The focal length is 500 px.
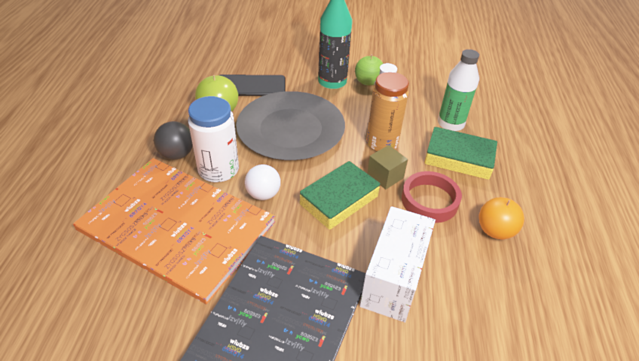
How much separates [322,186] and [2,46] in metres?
0.840

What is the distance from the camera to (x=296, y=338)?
62.3cm

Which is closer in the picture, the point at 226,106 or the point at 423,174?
the point at 226,106

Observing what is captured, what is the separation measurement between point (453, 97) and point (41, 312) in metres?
0.736

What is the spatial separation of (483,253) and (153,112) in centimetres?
65.4

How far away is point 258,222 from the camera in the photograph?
0.757 metres

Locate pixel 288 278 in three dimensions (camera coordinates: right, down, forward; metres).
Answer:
(-0.042, 0.136, 0.684)

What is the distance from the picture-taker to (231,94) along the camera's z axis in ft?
3.017

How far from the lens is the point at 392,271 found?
62.4 cm

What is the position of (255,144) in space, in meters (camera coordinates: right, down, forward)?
(-0.114, -0.064, 0.886)

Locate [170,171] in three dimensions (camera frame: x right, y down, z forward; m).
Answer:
(-0.249, -0.014, 0.828)

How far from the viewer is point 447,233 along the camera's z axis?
30.49 inches

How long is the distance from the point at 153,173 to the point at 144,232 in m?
0.125

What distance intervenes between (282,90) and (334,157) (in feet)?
0.704

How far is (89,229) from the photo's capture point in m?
0.737

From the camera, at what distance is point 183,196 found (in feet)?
2.592

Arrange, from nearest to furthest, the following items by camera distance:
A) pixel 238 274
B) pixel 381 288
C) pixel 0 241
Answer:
1. pixel 381 288
2. pixel 238 274
3. pixel 0 241

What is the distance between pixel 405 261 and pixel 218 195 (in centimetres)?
32.4

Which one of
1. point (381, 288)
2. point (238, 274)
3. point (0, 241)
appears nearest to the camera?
point (381, 288)

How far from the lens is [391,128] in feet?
2.809

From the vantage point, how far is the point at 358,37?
119.1 cm

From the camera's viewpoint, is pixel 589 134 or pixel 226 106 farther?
pixel 589 134
